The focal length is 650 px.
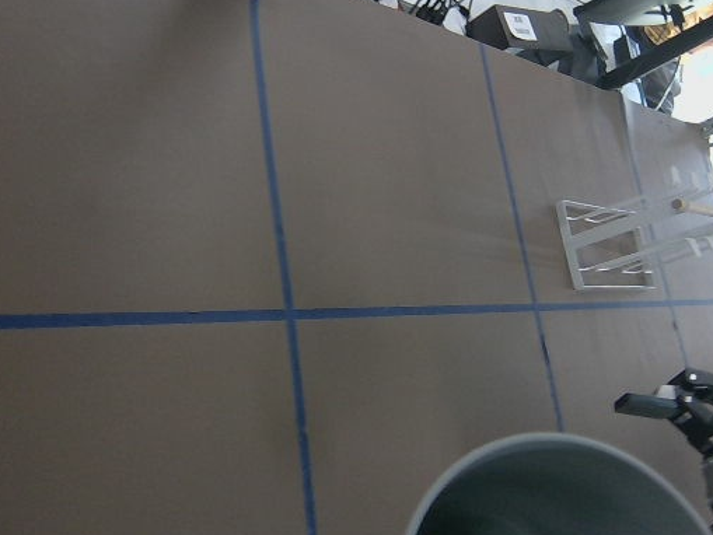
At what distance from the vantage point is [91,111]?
20.61 inches

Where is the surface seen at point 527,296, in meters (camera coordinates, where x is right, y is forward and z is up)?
(0.222, 0.852, -0.037)

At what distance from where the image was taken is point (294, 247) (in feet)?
2.04

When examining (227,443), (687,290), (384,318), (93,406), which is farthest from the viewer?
(687,290)

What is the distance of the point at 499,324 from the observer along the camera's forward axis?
31.41 inches

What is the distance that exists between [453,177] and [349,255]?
22.4 cm

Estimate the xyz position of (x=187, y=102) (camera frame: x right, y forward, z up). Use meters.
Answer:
(-0.154, 0.585, 0.150)

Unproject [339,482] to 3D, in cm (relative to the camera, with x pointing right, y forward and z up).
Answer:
(-1.5, 58.5, -19.0)

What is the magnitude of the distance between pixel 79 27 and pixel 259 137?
0.18 m

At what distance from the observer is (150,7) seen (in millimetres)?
587

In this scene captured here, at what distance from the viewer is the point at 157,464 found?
485mm

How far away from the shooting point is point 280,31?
2.255 feet

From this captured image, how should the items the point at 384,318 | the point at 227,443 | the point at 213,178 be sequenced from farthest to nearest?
the point at 384,318
the point at 213,178
the point at 227,443

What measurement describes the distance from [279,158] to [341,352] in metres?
0.20

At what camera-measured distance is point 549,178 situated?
3.187 feet

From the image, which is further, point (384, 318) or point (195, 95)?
point (384, 318)

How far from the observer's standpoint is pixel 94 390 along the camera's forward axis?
1.541 feet

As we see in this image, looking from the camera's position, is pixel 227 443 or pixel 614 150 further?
pixel 614 150

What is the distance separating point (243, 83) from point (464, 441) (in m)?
0.44

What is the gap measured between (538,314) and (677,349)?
0.39 meters

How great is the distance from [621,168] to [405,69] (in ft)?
1.73

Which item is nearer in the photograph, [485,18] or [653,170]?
[485,18]

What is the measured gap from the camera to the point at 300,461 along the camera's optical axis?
565mm
